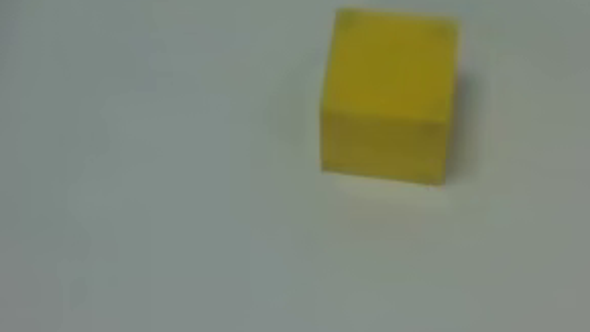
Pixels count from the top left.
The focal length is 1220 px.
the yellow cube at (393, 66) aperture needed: 3.8 centimeters
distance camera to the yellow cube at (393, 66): 37.6 centimeters
